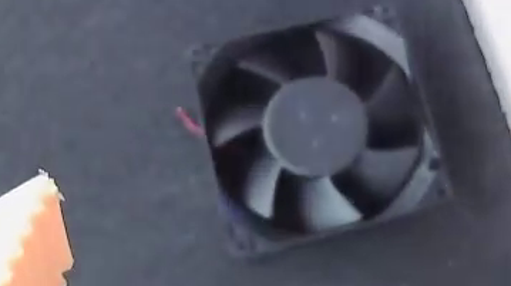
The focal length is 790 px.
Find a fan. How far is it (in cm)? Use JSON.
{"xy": [319, 140], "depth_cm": 31.9}
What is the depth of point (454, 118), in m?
0.36
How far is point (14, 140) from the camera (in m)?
0.34
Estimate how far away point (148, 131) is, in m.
0.35
